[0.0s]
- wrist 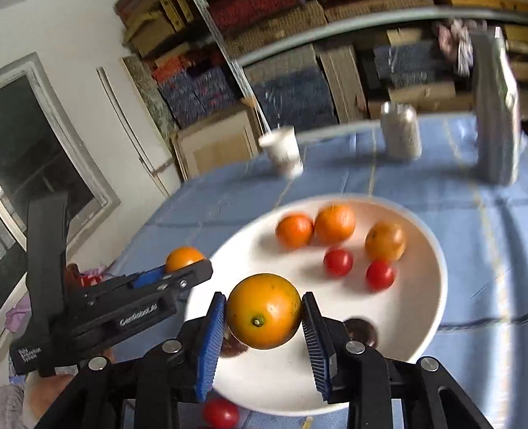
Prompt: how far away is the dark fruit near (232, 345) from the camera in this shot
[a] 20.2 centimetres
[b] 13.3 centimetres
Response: a

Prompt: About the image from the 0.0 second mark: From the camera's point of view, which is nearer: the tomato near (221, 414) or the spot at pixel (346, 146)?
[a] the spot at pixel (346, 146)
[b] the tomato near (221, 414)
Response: b

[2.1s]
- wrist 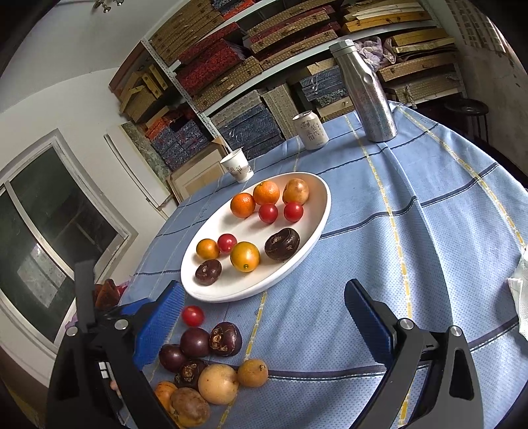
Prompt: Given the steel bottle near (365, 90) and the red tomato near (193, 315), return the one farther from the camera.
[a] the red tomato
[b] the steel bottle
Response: b

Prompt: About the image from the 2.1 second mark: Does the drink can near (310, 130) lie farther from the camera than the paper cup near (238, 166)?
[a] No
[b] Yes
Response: a

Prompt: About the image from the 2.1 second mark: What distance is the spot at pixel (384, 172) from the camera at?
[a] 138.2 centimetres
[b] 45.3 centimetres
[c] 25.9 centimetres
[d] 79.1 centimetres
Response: c

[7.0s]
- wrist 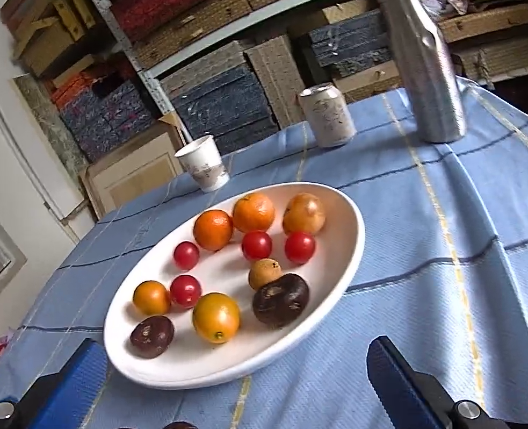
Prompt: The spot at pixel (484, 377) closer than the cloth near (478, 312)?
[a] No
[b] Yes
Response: b

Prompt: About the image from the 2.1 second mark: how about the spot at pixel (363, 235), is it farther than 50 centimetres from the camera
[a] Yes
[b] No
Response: b

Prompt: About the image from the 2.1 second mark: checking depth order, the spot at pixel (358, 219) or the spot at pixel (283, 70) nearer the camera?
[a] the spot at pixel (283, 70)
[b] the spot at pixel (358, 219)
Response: b

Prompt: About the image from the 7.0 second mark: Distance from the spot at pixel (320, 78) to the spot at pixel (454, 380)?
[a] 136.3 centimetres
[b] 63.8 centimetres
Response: a

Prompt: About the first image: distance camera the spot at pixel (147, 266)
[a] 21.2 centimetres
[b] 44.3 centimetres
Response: b

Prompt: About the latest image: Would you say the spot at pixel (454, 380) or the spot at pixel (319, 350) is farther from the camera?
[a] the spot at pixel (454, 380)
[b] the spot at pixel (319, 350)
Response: b

